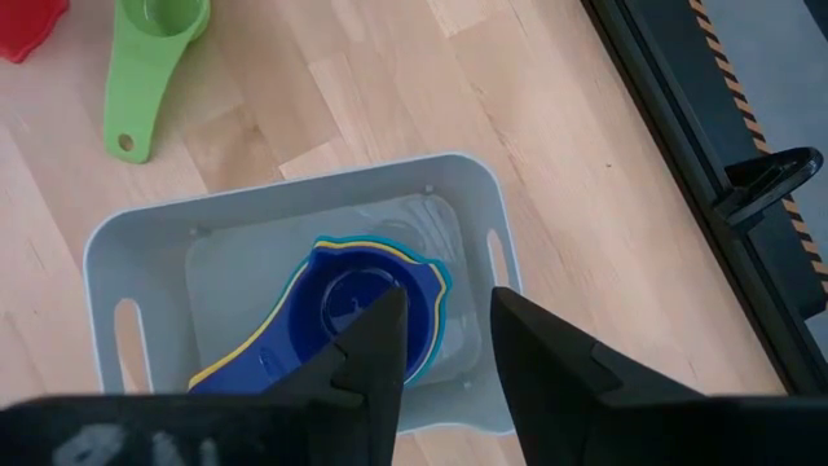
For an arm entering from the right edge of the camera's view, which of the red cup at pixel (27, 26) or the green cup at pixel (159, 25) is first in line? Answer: The green cup.
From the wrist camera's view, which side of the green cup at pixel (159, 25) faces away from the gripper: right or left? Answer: Left.
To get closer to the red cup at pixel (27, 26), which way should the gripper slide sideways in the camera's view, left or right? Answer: Left.
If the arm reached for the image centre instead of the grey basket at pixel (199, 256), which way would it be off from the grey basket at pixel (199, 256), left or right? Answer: Right.
